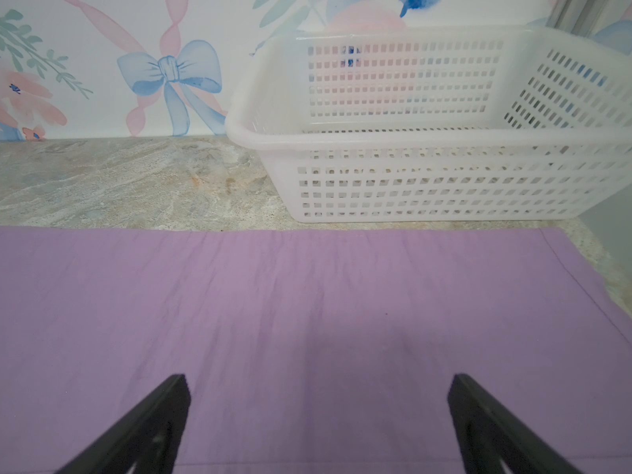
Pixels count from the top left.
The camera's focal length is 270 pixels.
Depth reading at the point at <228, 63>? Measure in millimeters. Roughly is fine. 377
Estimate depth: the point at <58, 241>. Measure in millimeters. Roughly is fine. 270
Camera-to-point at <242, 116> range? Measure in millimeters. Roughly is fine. 196
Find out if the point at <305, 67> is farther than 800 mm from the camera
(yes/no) No.
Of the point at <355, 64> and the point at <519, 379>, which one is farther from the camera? point at <355, 64>
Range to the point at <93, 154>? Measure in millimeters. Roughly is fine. 384
